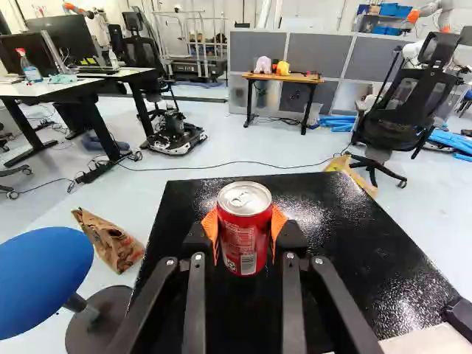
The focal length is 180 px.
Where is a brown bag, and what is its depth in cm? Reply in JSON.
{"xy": [110, 240], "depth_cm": 86.9}
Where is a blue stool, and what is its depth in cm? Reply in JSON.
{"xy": [42, 273], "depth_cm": 42.2}
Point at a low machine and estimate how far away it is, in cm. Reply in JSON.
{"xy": [178, 134], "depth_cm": 205.1}
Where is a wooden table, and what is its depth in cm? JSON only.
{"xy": [299, 78], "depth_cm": 219.4}
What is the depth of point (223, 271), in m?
0.27
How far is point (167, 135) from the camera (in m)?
2.04
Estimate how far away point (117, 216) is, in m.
1.33
